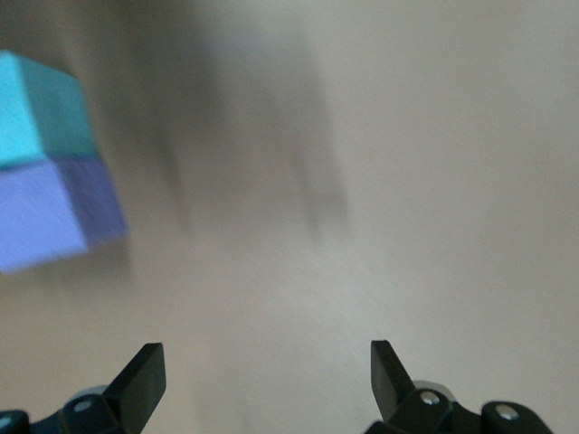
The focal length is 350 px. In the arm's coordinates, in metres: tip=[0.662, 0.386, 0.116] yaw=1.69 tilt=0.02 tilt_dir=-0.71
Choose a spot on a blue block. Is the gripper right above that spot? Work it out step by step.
Blue block: pixel (59, 205)
Going straight down, the gripper lands at: (278, 274)
Gap right in the image ≈ -0.124 m
Gap up in the image ≈ 0.063 m
Image right, in the arm's axes = (cos(yaw), sin(yaw)) = (cos(1.69), sin(1.69)) = (-0.119, 0.993)
Image up, in the arm's axes = (-sin(yaw), cos(yaw)) = (-0.993, -0.119)
Move = gap right * image right + gap up * image up = -0.124 * (-0.119, 0.993) + 0.063 * (-0.993, -0.119) = (-0.048, -0.131) m
New position = tip + move = (0.662, 0.386) + (-0.048, -0.131) = (0.614, 0.255) m
Length of the move = sqrt((-0.048)^2 + (-0.131)^2) = 0.140 m
Lined up (within 0.02 m)? 0.140 >= 0.02, so no
